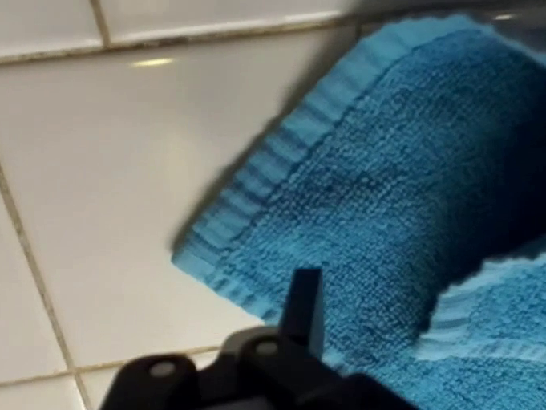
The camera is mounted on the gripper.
Between the point at x=524, y=316 and the point at x=212, y=26, the one closer to the camera is the point at x=212, y=26.
Between the point at x=194, y=349 and the blue cloth at pixel x=352, y=179, the one closer to the camera is the blue cloth at pixel x=352, y=179.
From where the picture was taken, the point at x=108, y=61 is about 180 mm away.
The camera's distance to the point at x=106, y=234 comes out to 201 mm.
